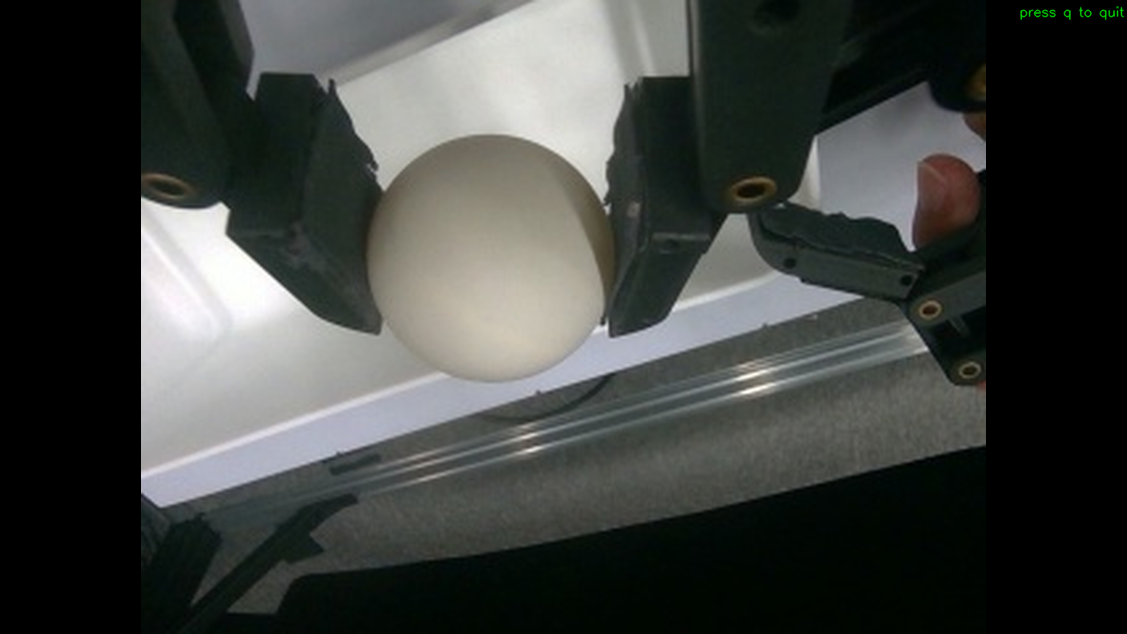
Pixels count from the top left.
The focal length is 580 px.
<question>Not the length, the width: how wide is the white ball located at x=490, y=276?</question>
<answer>0.038 metres</answer>
